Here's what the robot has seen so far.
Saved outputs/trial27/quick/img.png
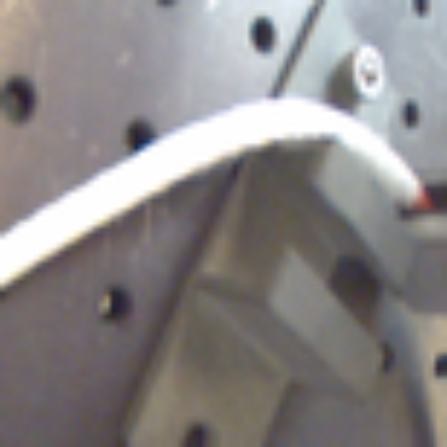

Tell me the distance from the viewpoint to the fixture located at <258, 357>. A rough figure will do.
~0.13 m
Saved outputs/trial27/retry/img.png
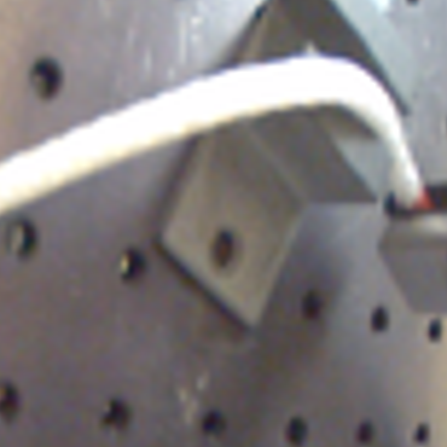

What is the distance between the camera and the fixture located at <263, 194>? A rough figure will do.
~0.14 m
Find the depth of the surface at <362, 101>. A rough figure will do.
~0.11 m
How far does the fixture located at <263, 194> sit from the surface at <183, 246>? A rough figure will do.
~0.02 m
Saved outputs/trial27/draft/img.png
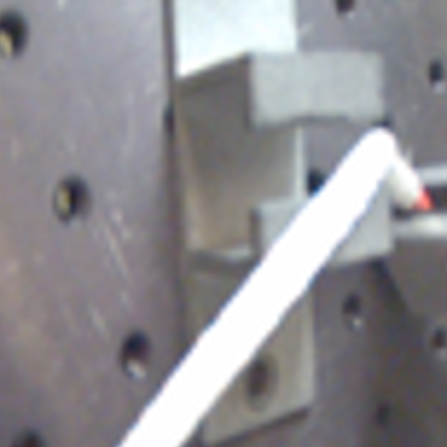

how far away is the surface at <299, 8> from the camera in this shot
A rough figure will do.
~0.13 m
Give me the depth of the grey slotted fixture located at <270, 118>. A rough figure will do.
~0.09 m
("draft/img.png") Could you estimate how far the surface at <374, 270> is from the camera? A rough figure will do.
~0.14 m
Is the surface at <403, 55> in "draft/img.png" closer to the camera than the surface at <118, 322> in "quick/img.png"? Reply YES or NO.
NO
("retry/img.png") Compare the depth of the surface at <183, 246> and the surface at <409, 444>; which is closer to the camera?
The surface at <183, 246>
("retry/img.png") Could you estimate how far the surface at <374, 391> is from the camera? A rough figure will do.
~0.16 m
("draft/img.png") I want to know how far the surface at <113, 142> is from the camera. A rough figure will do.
~0.11 m
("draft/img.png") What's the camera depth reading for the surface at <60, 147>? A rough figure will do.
~0.10 m
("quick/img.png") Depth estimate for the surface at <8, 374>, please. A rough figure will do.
~0.10 m
